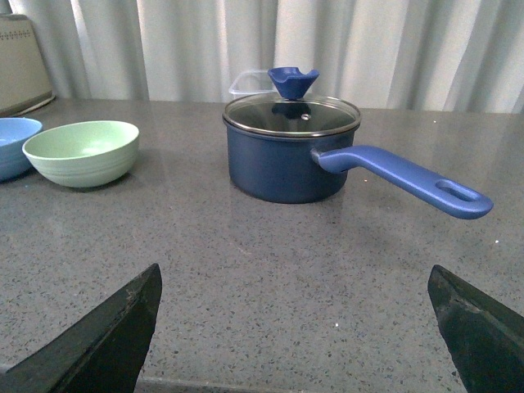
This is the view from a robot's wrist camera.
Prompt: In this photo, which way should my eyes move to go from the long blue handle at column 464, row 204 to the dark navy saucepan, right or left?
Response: Left.

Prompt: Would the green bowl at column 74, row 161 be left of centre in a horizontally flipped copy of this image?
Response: No.

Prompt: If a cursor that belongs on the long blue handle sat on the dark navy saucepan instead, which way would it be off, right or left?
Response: Left.

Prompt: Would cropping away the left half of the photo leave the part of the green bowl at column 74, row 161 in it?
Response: No.

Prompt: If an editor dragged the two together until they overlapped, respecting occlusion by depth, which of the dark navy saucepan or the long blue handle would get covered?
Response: The dark navy saucepan.

